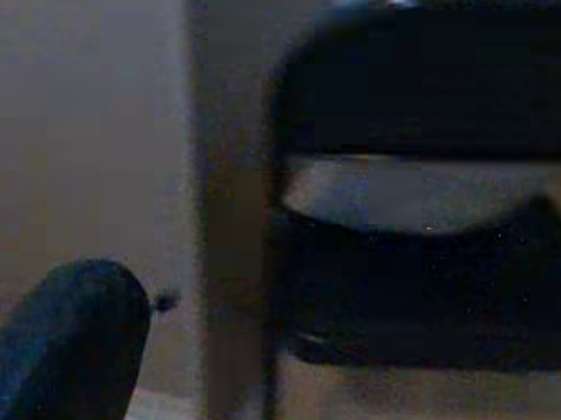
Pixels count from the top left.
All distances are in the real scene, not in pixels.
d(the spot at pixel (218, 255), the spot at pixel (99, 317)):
0.77 m
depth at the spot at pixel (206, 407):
0.96 m
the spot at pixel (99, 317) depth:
0.09 m
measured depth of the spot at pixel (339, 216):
0.81 m
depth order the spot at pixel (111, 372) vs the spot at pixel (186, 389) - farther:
the spot at pixel (186, 389)
